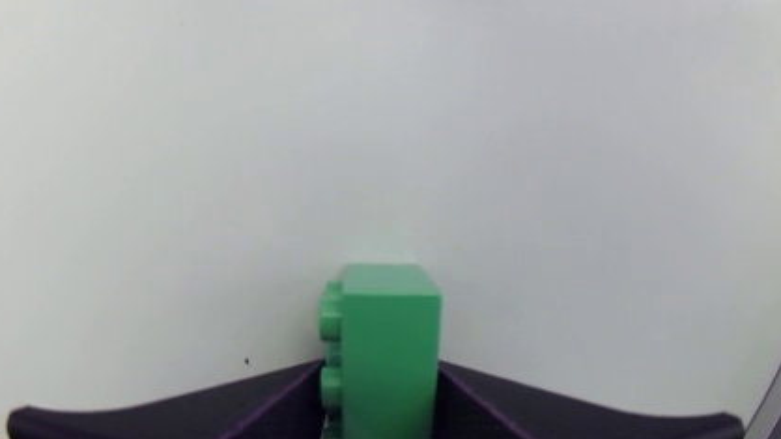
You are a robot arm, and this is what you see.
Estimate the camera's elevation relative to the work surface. ~4.2 inches
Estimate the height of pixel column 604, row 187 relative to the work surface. ~0.0 inches
